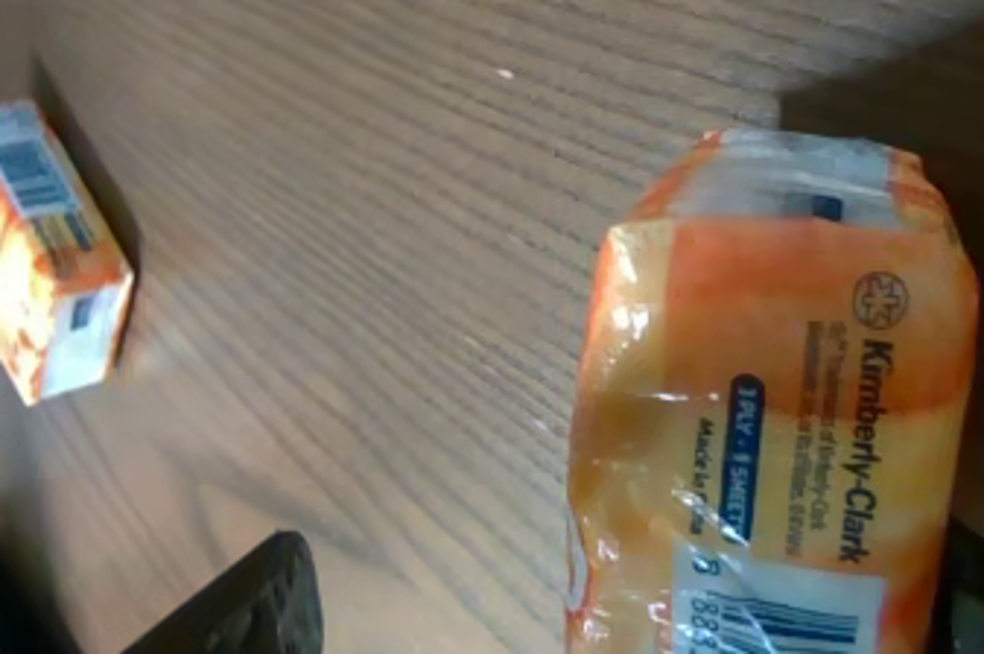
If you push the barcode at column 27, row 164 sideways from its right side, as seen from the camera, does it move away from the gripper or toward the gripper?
away from the gripper

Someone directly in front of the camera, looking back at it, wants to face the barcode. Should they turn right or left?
right

